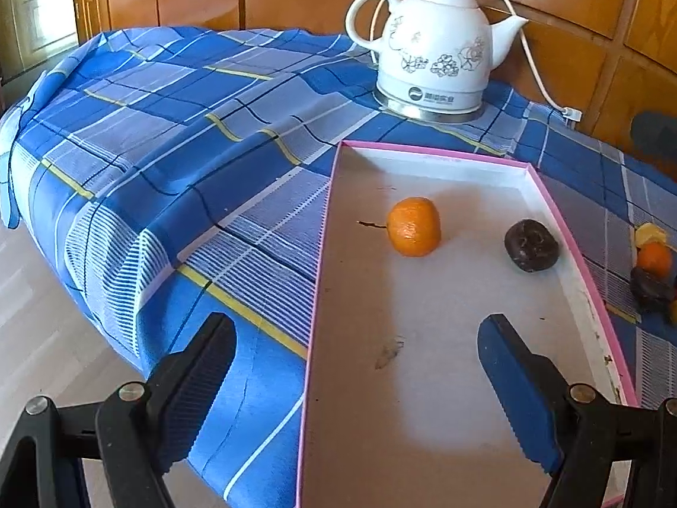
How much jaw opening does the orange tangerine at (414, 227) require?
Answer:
37 mm.
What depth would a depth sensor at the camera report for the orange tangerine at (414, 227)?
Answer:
240 mm.
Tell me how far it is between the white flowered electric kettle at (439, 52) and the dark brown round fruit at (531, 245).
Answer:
258 mm.
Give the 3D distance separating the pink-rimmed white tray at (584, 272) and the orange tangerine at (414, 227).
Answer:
133 mm.
